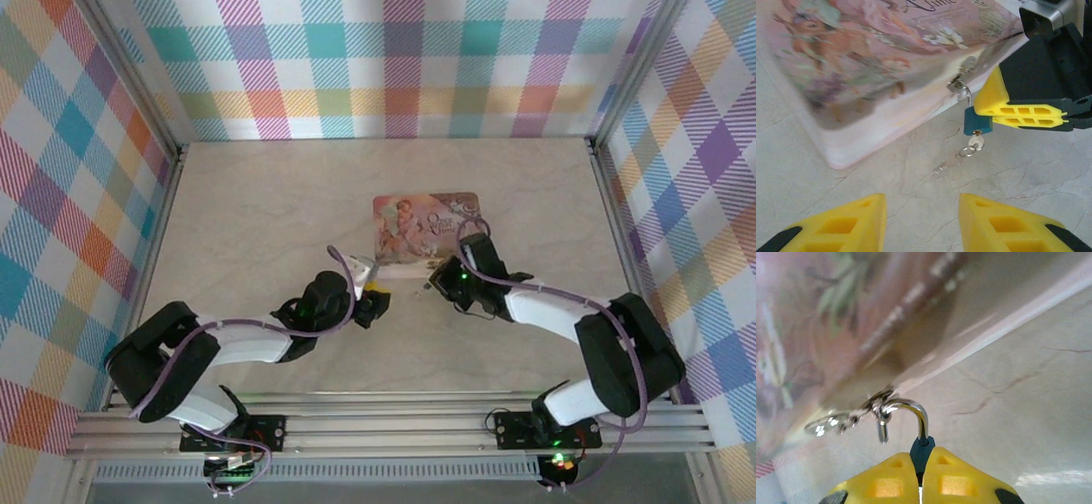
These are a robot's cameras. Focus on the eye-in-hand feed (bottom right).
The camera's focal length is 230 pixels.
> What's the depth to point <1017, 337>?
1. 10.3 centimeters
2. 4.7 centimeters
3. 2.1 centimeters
1
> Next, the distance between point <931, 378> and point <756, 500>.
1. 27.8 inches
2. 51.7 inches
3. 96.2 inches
1
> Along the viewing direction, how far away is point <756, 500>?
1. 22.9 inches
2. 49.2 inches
1
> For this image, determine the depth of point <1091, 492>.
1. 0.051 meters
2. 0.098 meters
2
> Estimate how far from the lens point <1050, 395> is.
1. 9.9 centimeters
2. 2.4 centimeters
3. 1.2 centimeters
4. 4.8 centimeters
1
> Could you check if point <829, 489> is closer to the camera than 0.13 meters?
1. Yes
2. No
2
